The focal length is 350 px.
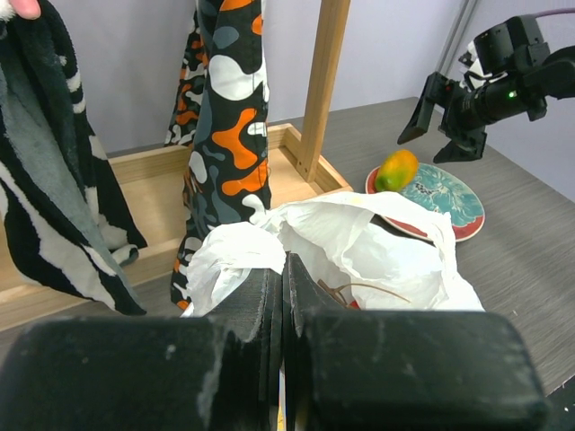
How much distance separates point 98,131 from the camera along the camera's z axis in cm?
66.7

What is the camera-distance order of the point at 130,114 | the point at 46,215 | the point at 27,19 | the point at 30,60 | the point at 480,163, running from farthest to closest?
the point at 480,163 → the point at 130,114 → the point at 46,215 → the point at 30,60 → the point at 27,19

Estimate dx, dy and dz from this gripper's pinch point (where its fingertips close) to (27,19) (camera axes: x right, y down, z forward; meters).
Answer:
(-0.130, -0.120, 0.029)

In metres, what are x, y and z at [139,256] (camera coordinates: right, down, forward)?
(-0.194, 0.051, 0.458)

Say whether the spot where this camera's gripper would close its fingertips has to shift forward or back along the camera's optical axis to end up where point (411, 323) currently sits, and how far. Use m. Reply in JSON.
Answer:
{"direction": "back", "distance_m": 0.115}

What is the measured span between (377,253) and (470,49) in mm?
410

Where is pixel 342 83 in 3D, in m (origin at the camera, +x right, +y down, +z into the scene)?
(0.132, -0.328, 0.857)

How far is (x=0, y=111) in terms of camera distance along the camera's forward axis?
0.636 feet

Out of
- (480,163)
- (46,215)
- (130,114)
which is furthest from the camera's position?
(480,163)

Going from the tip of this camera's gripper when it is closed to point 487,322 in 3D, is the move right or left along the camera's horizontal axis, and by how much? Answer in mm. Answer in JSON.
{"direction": "right", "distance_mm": 23}

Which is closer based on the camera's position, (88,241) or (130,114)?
(88,241)

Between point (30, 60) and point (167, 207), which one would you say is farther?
point (167, 207)

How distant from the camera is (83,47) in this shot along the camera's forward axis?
1.841 ft

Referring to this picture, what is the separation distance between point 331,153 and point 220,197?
48.6 cm

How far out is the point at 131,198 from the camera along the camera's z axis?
23.54 inches

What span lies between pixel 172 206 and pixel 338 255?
0.346 m

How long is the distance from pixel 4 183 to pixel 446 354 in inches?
13.94

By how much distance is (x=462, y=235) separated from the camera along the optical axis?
1.934ft

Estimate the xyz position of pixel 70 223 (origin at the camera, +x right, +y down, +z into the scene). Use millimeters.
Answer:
(-166, 4, 267)

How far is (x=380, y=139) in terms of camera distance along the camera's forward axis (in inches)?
32.34

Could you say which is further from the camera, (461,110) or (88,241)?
(461,110)

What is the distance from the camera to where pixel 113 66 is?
0.602 meters

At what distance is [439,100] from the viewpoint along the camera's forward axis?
1.832 ft

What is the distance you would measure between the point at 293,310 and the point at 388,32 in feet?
2.915

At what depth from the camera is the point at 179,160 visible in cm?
64.7

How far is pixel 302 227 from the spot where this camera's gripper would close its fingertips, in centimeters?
20.7

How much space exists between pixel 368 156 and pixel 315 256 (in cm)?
43.6
